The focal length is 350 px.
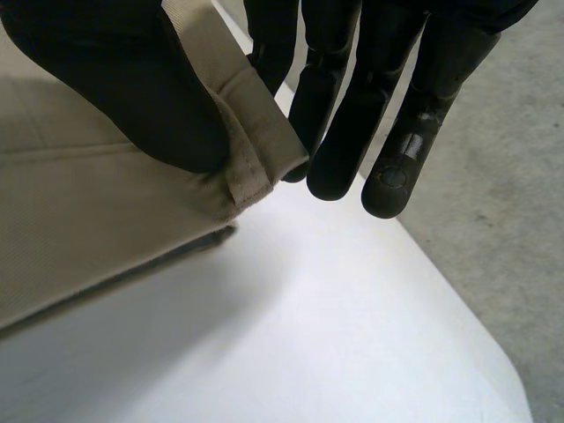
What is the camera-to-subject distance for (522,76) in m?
0.515

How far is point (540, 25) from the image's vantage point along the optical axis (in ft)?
1.618

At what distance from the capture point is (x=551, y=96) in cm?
50.3

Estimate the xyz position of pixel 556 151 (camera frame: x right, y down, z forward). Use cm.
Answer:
(41.4, -8.6, 51.3)

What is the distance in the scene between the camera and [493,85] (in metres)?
0.537

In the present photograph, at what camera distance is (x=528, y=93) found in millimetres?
516

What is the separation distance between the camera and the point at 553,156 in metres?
0.516

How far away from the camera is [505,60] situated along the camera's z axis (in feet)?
1.714

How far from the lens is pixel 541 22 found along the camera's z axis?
19.36 inches

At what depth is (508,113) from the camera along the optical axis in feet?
1.751
